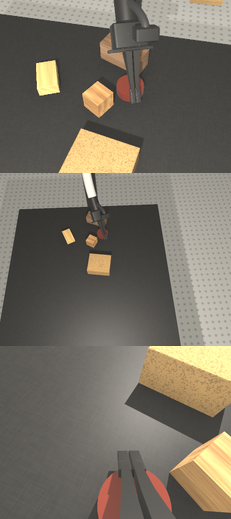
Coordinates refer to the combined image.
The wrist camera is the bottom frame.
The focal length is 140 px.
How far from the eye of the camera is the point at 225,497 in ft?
0.308

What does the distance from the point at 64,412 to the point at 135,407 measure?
8.8 cm

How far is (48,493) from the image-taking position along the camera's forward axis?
122 millimetres

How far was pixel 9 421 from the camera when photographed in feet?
0.500

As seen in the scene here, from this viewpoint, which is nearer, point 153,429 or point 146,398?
point 153,429

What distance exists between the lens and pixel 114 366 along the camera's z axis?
0.209 meters

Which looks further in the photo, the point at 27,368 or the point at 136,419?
the point at 27,368

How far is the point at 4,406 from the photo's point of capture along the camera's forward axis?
0.528ft

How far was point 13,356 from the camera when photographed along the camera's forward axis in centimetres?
20.3

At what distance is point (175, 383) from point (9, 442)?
0.197 metres

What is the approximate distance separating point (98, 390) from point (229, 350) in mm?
164

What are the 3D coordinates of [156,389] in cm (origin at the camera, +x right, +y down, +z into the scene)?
(5.6, -5.9, 18.7)

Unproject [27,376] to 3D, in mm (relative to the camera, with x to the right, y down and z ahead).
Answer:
(-119, -77, 186)

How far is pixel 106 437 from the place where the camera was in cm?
15.2

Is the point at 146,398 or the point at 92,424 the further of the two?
the point at 146,398

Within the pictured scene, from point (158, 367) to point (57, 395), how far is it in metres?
0.129

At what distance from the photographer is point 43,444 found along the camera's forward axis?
143mm

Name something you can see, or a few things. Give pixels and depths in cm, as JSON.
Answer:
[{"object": "box", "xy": [190, 375], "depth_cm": 15.0}, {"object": "block", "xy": [208, 474], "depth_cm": 9.7}]
